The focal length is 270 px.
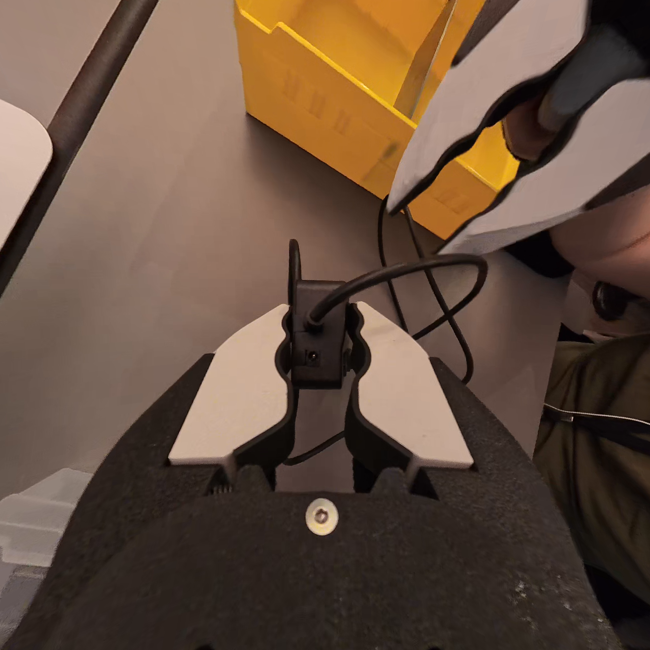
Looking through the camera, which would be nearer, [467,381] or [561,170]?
[561,170]

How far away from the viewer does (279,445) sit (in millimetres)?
71

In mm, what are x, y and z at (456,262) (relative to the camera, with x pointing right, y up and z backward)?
(56, 26, -116)

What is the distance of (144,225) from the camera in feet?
0.768

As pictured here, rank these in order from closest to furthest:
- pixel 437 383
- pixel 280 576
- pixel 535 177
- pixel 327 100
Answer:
pixel 280 576
pixel 437 383
pixel 535 177
pixel 327 100

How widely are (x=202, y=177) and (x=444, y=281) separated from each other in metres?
0.283

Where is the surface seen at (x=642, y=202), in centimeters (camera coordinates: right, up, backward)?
(32.0, 12.4, -27.5)

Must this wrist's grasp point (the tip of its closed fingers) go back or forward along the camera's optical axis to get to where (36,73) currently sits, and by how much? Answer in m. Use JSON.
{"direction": "forward", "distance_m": 0.071}

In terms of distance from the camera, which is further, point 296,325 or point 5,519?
point 5,519

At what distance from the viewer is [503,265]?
14.23 inches

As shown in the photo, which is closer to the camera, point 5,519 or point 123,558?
point 123,558

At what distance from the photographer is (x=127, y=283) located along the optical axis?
0.229m

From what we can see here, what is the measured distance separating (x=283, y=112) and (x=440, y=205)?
0.169 meters

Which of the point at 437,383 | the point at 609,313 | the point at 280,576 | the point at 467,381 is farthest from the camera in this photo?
the point at 609,313

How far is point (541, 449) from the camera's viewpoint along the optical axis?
40.7 cm

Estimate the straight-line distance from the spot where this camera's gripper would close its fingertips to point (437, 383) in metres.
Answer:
0.075

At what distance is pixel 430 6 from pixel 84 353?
470mm

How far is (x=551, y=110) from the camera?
0.407 feet

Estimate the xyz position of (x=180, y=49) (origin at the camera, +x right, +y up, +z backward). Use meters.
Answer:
(-0.132, 0.251, -0.249)

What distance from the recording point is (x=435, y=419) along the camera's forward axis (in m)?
0.072

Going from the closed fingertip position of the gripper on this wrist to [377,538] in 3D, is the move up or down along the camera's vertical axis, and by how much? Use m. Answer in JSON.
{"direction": "down", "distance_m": 0.045}

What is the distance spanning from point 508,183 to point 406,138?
135 millimetres

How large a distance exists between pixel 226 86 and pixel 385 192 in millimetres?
183

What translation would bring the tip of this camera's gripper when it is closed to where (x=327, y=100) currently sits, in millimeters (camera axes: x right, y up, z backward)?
(3, 165, -67)

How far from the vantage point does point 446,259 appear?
10.7 cm

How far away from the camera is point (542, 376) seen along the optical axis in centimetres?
37.5

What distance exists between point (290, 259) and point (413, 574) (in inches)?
5.10
